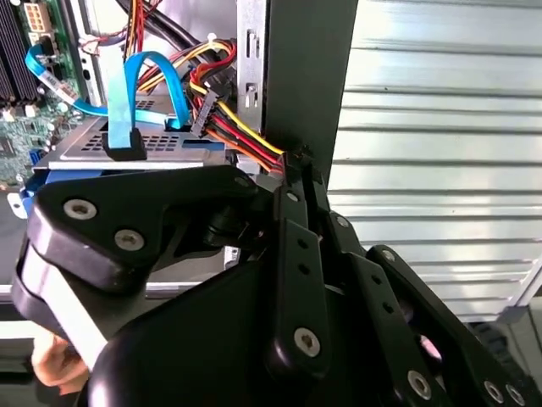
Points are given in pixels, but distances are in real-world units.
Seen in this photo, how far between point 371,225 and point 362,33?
0.748 ft

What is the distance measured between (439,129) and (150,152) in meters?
0.30

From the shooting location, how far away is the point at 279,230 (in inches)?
3.84

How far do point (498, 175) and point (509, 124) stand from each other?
0.07 meters

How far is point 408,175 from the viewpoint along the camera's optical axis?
389 millimetres

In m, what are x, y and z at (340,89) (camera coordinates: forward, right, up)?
(0.150, 0.032, 0.051)

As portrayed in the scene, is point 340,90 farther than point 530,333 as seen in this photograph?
No

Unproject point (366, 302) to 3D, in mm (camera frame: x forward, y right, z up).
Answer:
(85, 24, -26)

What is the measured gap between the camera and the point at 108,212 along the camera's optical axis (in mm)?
75

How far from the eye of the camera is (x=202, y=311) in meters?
0.07

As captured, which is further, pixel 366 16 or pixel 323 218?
pixel 366 16

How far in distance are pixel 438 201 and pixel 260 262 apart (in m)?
0.38

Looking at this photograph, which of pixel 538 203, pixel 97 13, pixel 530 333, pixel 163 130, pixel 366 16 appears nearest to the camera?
pixel 163 130

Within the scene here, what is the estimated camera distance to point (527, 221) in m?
0.44

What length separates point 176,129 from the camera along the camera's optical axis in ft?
0.78

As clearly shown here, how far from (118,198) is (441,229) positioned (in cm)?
44.7

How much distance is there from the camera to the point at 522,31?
0.31 metres

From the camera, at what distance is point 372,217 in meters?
0.42

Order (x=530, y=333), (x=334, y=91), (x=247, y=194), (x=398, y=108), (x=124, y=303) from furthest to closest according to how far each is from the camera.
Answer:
(x=530, y=333) → (x=398, y=108) → (x=334, y=91) → (x=247, y=194) → (x=124, y=303)

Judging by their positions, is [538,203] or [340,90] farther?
[538,203]

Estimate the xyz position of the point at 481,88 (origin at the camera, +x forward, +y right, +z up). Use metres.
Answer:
(0.335, 0.213, 0.114)

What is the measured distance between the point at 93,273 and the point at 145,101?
24.8 cm

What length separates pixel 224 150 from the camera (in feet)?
0.72
